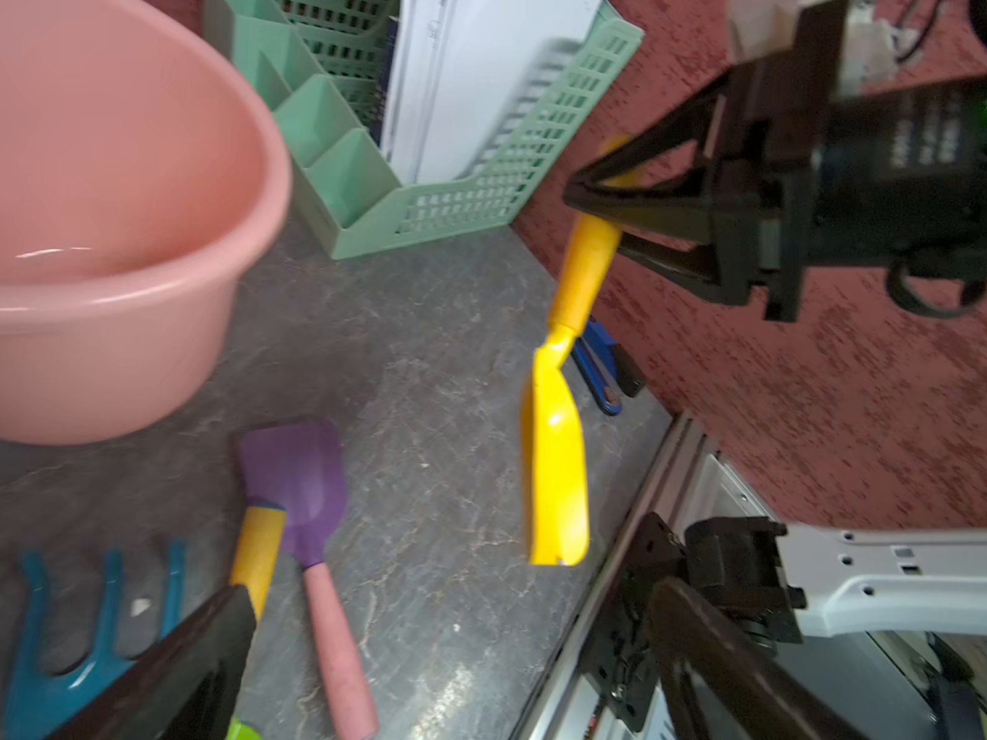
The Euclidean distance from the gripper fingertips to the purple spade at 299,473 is 25.3 centimetres.
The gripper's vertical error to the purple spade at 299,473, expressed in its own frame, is 12.4 centimetres down.
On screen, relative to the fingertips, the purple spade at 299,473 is higher.
